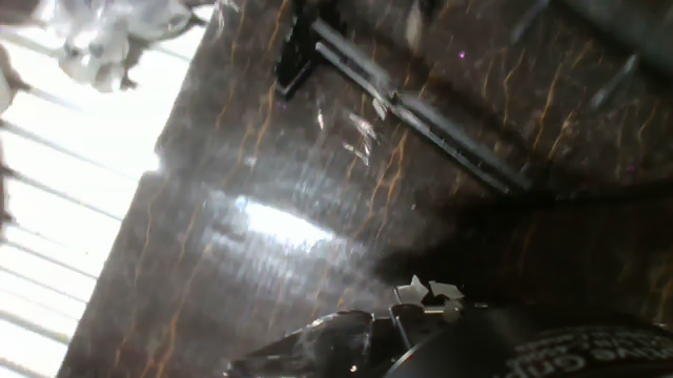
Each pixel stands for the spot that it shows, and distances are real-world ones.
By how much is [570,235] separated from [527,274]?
0.06 meters

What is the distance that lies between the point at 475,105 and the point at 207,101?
0.27 meters

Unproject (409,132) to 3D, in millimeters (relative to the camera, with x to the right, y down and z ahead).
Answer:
(66, -59, 473)

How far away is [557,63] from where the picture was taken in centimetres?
47.7

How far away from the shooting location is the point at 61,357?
1.503 feet

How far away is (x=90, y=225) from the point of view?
1.530 feet

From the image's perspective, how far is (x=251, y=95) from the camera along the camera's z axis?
18.69 inches

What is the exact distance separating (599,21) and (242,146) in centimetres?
37.9

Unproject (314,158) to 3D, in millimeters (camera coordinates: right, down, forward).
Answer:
(-28, -34, 471)

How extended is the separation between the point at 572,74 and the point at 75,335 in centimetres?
55.0

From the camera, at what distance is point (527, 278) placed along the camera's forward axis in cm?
46.6

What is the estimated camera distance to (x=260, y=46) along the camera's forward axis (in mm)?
477

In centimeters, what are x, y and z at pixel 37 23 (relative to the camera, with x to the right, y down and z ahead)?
(-30.7, -16.9, 47.7)

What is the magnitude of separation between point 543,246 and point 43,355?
49.5 cm

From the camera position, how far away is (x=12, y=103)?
18.62 inches

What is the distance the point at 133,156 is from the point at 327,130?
193 millimetres

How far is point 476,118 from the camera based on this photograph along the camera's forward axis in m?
0.47

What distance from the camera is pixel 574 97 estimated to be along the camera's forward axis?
0.47m
